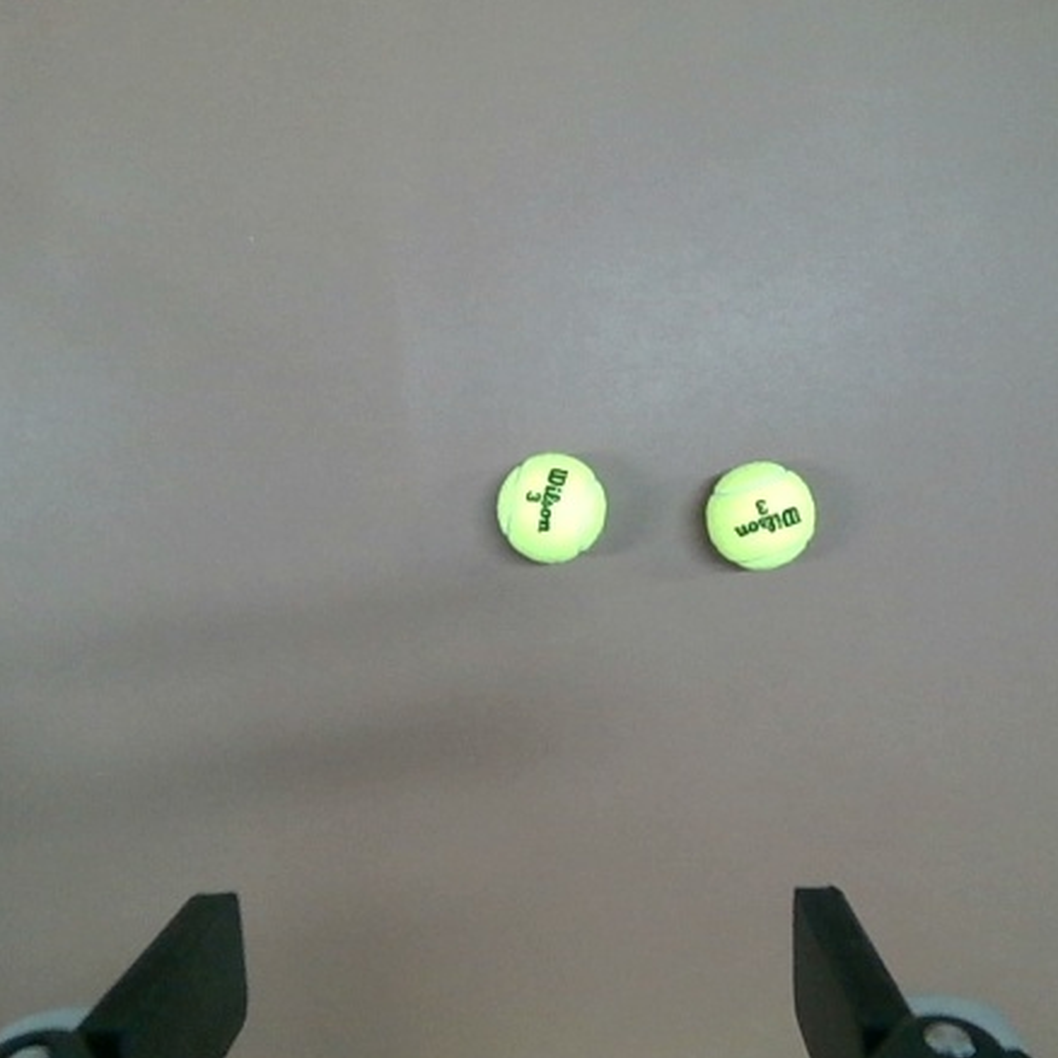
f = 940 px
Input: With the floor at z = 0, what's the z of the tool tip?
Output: 0.473 meters
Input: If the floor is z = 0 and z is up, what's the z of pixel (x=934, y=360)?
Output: 0.000 meters
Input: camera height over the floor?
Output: 0.628 meters
